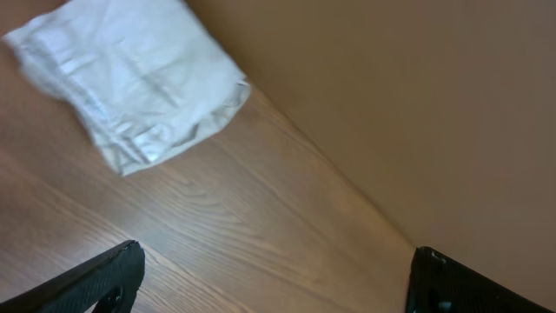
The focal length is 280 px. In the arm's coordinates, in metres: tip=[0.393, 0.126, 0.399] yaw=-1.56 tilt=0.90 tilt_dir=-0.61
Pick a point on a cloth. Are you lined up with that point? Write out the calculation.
Cloth: at (124, 56)
Going straight down, the gripper lands at: (113, 229)
Error right in the picture ≈ -0.024 m, ignoring height (the point only appears right of the landing spot because of the viewpoint)
Error up in the picture ≈ 0.251 m
Picture right, in the arm's axes = (cos(yaw), sin(yaw)) = (cos(-1.56), sin(-1.56)) = (0.011, -1.000)
Picture up, in the arm's axes = (-sin(yaw), cos(yaw)) = (1.000, 0.011)
Move = error right * picture right + error up * picture up = -0.024 * (0.011, -1.000) + 0.251 * (1.000, 0.011) = (0.251, 0.027) m
Target = tip + move = (0.393, 0.126) + (0.251, 0.027) = (0.644, 0.153) m
Length of the move = sqrt(0.251^2 + 0.027^2) = 0.252 m
Lined up (within 0.02 m)? 0.252 >= 0.02, so no
